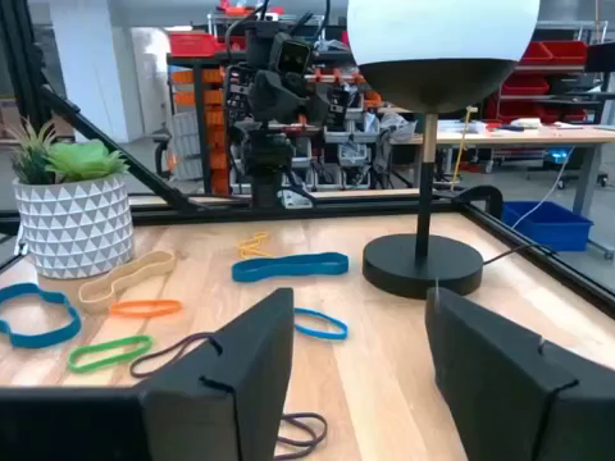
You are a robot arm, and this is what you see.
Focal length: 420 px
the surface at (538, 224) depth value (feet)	8.6
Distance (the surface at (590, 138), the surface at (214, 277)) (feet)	8.1
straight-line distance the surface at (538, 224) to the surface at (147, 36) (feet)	16.8
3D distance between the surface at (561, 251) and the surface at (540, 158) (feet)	7.7
